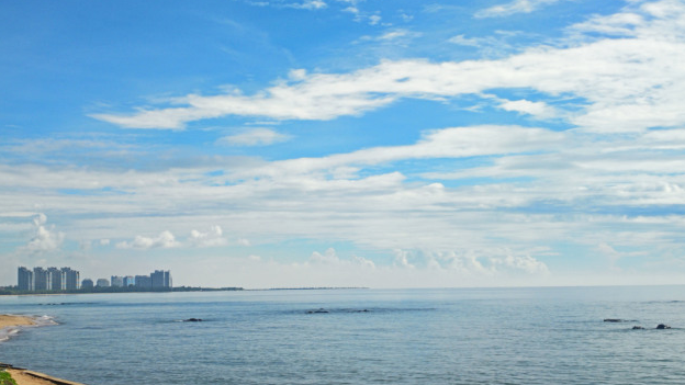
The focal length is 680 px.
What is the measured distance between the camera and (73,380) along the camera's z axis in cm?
3133

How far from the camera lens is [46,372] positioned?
34.0 meters

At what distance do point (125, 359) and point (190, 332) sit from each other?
2670 centimetres

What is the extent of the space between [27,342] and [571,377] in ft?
142

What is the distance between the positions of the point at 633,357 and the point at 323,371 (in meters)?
20.6

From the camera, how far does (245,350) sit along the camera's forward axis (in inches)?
1861

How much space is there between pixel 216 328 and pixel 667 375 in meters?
51.2

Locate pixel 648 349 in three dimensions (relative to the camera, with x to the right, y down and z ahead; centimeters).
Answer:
(2058, 1071, 4916)

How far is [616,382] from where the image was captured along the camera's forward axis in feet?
106

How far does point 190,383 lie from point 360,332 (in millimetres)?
38184

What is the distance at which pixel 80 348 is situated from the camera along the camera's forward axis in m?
49.9

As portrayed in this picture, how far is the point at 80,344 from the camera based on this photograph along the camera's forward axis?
5308 cm

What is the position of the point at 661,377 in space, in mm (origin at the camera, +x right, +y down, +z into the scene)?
(14951, 8816, 34307)

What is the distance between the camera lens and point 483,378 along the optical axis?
32.3 metres

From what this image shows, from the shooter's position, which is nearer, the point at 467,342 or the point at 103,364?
the point at 103,364

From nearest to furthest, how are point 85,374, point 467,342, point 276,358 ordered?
point 85,374 < point 276,358 < point 467,342

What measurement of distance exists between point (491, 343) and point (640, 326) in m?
28.1

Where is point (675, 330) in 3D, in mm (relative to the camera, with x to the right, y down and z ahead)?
(30897, 13004, 68032)

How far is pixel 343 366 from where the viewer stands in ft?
121

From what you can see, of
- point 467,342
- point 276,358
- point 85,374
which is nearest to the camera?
point 85,374

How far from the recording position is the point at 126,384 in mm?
30195

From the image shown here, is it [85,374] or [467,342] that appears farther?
[467,342]
